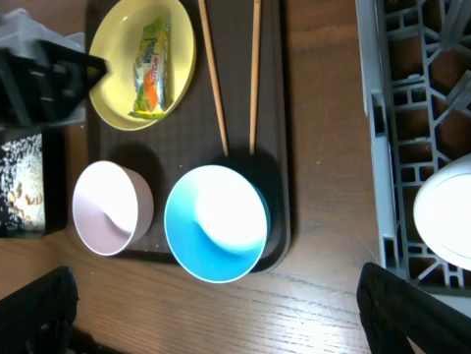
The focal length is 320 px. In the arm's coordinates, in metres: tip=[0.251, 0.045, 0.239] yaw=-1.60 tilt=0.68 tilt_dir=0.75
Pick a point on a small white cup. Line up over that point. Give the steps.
Small white cup: pixel (112, 200)
Where the gripper would land: (337, 220)
Offset right in the picture ≈ -0.296 m
Offset up in the picture ≈ 0.011 m
Picture right, in the arm's axes = (cos(yaw), sin(yaw)) = (cos(-1.60), sin(-1.60)) = (-0.029, -1.000)
Picture up, in the arm's axes = (-sin(yaw), cos(yaw)) = (1.000, -0.029)
Move = offset right × picture right + offset up × picture up = -0.296 × (-0.029, -1.000) + 0.011 × (1.000, -0.029) = (0.020, 0.296) m
Target = tip + move = (0.251, 0.045) + (0.020, 0.296) = (0.271, 0.341) m
Length of the move = √(0.020² + 0.296²) = 0.297 m
Lined up already (within 0.02 m)? 0.297 ≥ 0.02, so no
